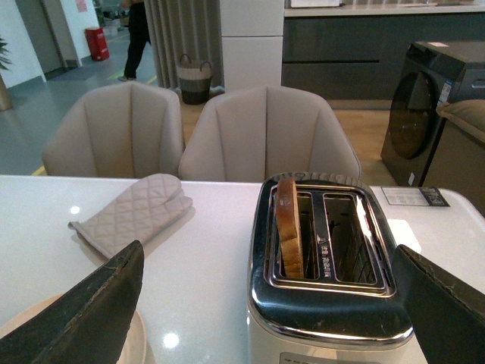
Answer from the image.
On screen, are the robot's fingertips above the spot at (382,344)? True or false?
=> true
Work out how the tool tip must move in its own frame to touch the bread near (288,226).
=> 1.5 inches right; 4.6 inches down; 6.5 inches forward
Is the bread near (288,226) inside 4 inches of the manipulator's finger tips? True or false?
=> false
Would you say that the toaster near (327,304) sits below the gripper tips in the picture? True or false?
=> true
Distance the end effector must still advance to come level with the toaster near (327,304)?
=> 3.8 inches
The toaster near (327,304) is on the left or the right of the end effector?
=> right
